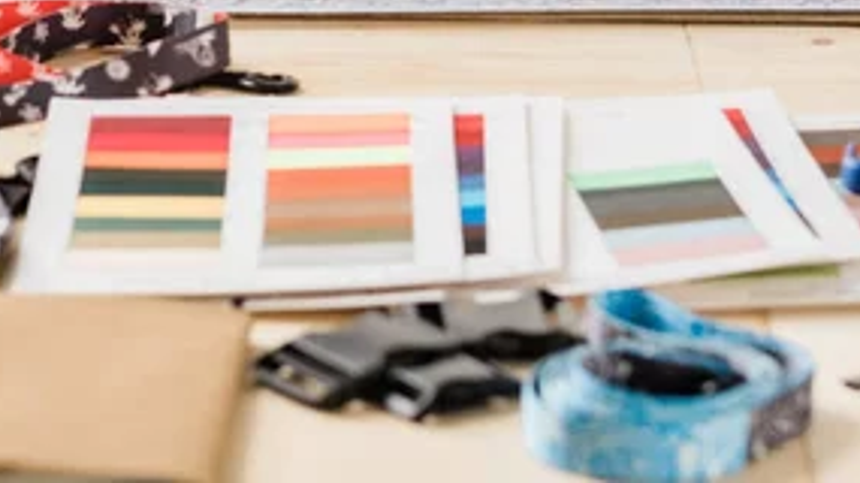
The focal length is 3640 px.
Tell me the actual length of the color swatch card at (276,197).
0.27 m.
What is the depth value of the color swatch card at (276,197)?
1.99 m.
